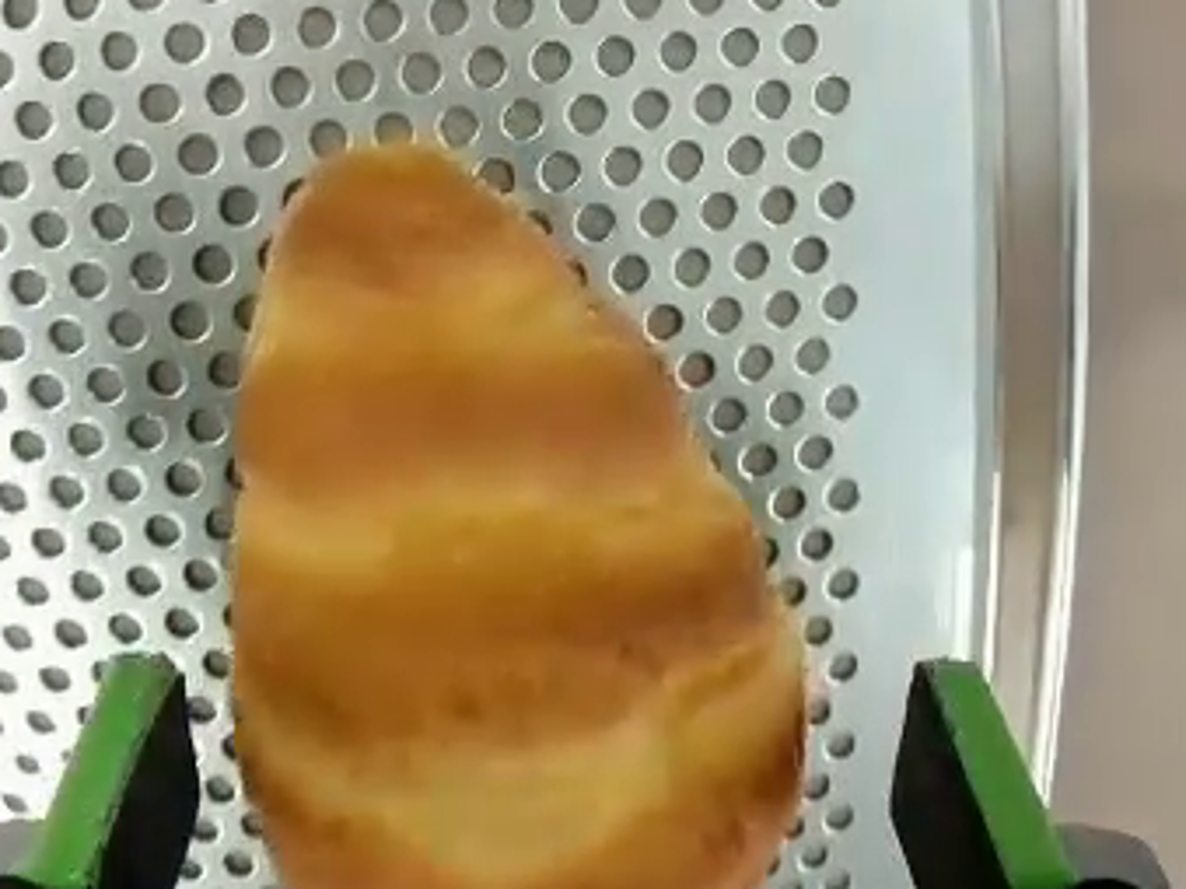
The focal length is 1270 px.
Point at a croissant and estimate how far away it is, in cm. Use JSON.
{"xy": [509, 743], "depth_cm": 12.2}
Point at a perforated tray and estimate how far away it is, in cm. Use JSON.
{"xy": [1016, 166], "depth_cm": 16.4}
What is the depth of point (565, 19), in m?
0.155
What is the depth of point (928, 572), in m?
0.180
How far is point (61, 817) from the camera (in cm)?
10.4
